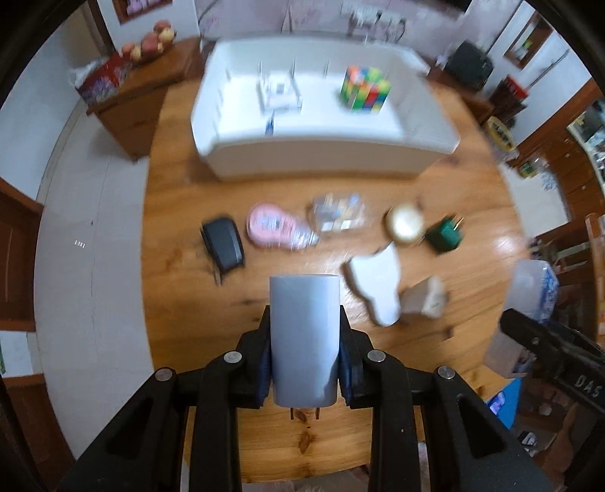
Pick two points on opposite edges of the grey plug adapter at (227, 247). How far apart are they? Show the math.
Physical size: about 3.5 cm
Edges: (208, 254), (241, 243)
Size in the image = sqrt((241 - 208)^2 + (254 - 243)^2) = 35 px
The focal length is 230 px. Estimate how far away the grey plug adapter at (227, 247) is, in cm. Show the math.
Distance from the camera = focal length * physical size / size in the image = 230 * 3.5 / 35 = 23.0 cm
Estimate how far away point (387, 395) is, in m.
0.055
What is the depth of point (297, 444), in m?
0.198
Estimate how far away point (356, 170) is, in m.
0.269
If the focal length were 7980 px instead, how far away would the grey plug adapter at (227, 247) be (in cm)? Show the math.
Distance from the camera = focal length * physical size / size in the image = 7980 * 3.5 / 35 = 798.0 cm
